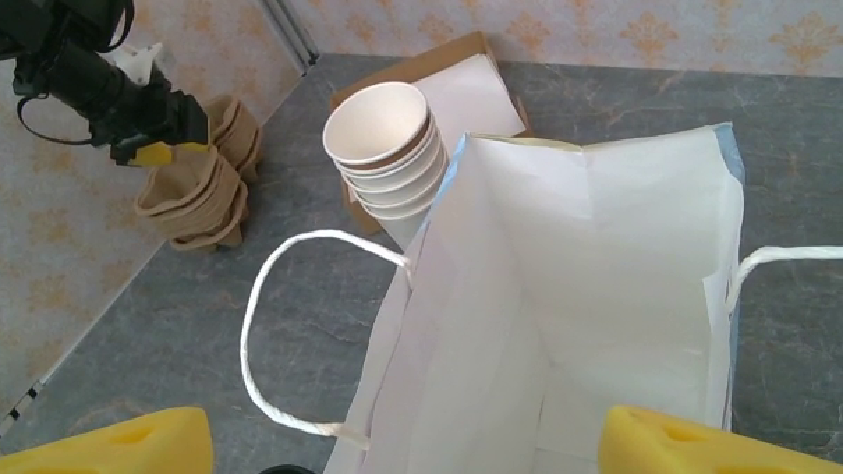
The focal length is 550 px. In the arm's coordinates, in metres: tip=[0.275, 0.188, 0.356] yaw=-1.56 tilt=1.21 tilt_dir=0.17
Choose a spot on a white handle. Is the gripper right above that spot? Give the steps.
White handle: at (336, 430)
Going straight down, the gripper lands: below the picture
Offset right in the picture ≈ -0.051 m
Offset up in the picture ≈ 0.032 m
Picture right, in the arm's axes = (cos(yaw), sin(yaw)) = (cos(-1.56), sin(-1.56)) = (0.011, -1.000)
Picture up, in the arm's axes = (-sin(yaw), cos(yaw)) = (1.000, 0.011)
Move = offset right × picture right + offset up × picture up = -0.051 × (0.011, -1.000) + 0.032 × (1.000, 0.011) = (0.031, 0.051) m
New position = tip + move = (0.275, 0.188) + (0.031, 0.051) = (0.306, 0.239) m
Length of the move = √(0.031² + 0.051²) = 0.060 m
Lined up (within 0.02 m)? 0.060 ≥ 0.02, so no
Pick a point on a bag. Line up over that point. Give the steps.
Bag: at (566, 276)
Going straight down, the gripper lands: below the picture
Offset right in the picture ≈ 0.028 m
Offset up in the picture ≈ 0.150 m
Picture right, in the arm's axes = (cos(yaw), sin(yaw)) = (cos(-1.56), sin(-1.56)) = (0.011, -1.000)
Picture up, in the arm's axes = (-sin(yaw), cos(yaw)) = (1.000, 0.011)
Move = offset right × picture right + offset up × picture up = 0.028 × (0.011, -1.000) + 0.150 × (1.000, 0.011) = (0.150, -0.026) m
New position = tip + move = (0.275, 0.188) + (0.150, -0.026) = (0.425, 0.162) m
Length of the move = √(0.150² + (-0.026)²) = 0.152 m
Lined up before the move (within 0.02 m)? 0.152 ≥ 0.02, so no
